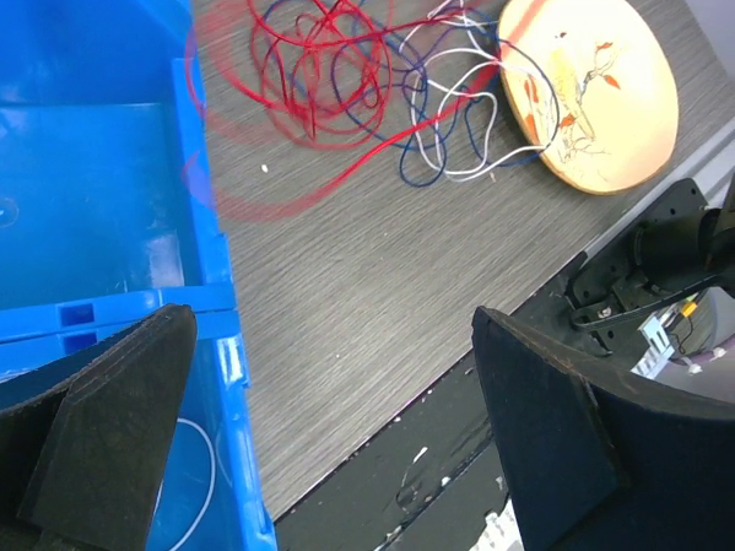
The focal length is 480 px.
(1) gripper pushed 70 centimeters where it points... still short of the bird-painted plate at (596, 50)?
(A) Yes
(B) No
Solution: B
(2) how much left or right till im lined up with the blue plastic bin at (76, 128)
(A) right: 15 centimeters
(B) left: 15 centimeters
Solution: B
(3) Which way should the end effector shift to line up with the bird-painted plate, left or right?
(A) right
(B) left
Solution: A
